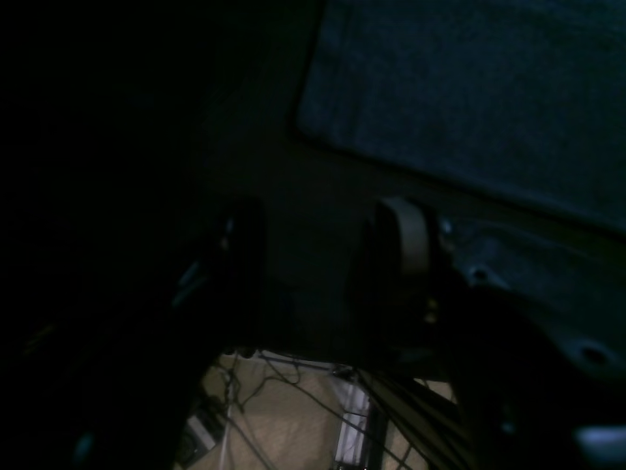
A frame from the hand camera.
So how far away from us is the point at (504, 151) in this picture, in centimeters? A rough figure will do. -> 21 cm
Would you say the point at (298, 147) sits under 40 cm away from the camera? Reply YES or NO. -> YES
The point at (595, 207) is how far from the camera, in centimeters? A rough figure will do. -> 21 cm
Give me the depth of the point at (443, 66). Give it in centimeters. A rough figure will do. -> 22 cm
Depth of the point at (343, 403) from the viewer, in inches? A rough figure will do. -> 35 in
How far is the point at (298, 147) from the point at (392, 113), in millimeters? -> 59 mm
